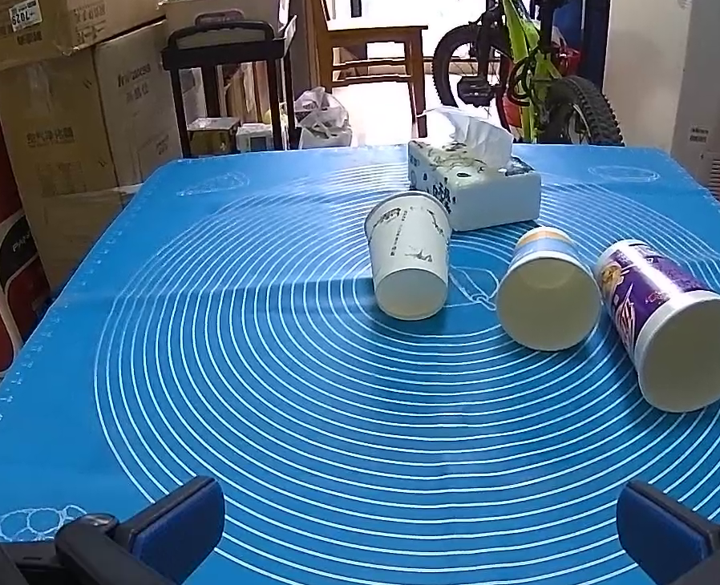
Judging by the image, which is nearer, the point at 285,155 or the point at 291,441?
the point at 291,441

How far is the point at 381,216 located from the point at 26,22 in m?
0.680

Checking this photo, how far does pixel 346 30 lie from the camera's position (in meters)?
1.954

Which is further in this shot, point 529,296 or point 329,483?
point 529,296

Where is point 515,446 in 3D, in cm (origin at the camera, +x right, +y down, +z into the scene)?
(8.8, 8.8, 32.5)

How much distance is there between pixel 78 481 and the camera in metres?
0.323

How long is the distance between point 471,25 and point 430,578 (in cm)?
167.2

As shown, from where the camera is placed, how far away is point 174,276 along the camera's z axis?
0.517m

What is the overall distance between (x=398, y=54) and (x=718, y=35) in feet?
5.988

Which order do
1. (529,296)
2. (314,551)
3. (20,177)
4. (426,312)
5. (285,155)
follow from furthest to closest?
(20,177) > (285,155) > (426,312) > (529,296) > (314,551)

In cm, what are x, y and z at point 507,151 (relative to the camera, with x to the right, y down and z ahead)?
(13.0, -12.8, 51.8)

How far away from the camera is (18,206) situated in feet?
3.370

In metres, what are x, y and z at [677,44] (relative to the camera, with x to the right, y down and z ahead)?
(0.815, -0.679, 1.329)

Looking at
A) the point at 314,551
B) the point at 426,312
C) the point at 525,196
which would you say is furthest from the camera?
the point at 525,196

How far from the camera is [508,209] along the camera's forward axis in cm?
54.5

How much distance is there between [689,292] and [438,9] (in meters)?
2.920

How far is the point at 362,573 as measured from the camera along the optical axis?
26.5cm

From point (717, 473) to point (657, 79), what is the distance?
5.041 feet

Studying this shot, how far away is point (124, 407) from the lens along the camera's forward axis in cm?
37.7

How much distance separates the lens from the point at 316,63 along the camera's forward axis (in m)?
2.059

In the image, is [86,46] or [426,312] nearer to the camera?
[426,312]

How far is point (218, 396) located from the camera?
38.3 centimetres

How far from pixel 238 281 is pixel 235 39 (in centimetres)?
56.9
